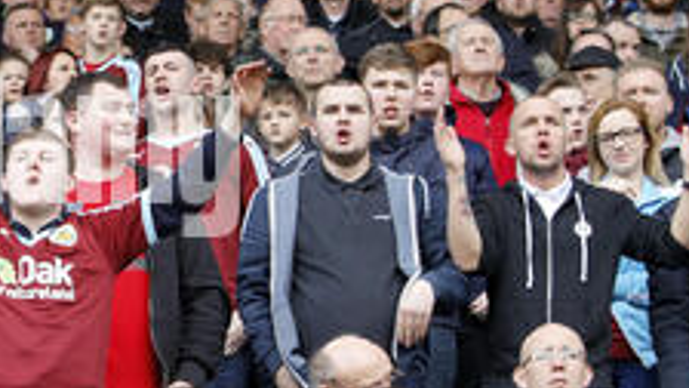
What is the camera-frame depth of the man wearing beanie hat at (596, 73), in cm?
875.0
